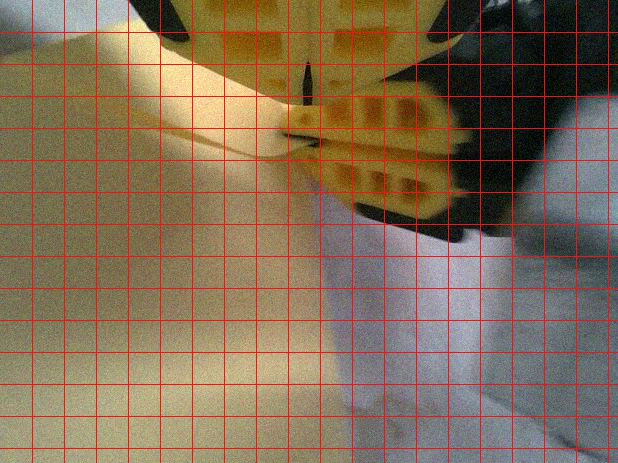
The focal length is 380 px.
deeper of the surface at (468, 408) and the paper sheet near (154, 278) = The surface at (468, 408)
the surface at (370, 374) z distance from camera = 0.150 m
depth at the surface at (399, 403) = 0.162 m
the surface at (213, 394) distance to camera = 0.095 m
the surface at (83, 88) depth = 0.087 m
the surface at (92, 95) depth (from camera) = 0.088 m
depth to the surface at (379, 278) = 0.172 m
